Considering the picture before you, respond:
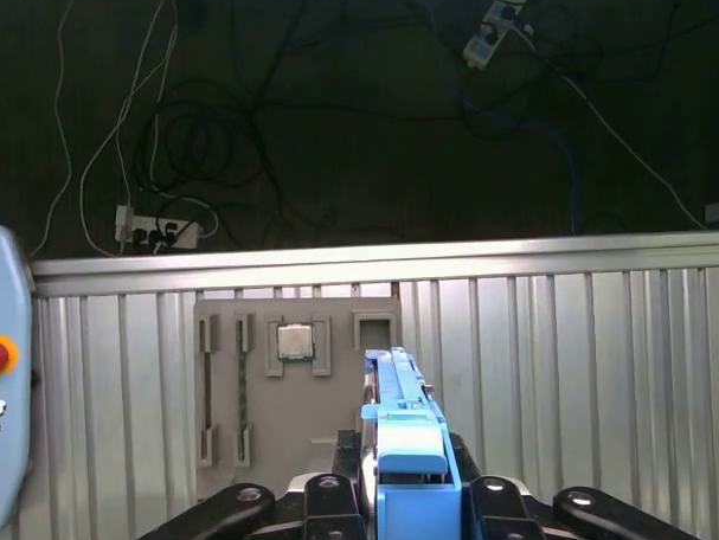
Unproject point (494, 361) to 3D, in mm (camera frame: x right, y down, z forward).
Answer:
(138, 94, 479)

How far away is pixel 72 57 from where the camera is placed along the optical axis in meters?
1.32

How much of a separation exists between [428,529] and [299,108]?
1.31 meters

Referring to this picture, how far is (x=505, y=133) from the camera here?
1.32 meters

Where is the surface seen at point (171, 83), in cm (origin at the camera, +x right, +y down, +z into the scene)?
(-52.9, -52.4, 131.1)

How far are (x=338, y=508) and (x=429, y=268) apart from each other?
1.280 ft

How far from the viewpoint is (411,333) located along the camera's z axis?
478 mm

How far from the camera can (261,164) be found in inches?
51.37

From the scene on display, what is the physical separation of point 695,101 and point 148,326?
1.56 metres

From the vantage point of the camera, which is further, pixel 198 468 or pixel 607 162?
pixel 607 162

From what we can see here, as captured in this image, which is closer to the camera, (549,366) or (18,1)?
(549,366)

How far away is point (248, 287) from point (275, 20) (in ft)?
3.62

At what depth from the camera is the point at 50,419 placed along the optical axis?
18.54 inches

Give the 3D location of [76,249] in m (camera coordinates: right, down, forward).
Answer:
(-0.791, -0.058, 1.298)

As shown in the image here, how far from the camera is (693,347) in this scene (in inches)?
19.02

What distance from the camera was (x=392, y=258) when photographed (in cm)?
47.9

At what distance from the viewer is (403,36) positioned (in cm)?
131.0

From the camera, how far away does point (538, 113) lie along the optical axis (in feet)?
4.34

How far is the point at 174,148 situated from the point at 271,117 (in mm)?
285

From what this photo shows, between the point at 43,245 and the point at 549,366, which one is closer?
the point at 549,366

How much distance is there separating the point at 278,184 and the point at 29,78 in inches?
30.52
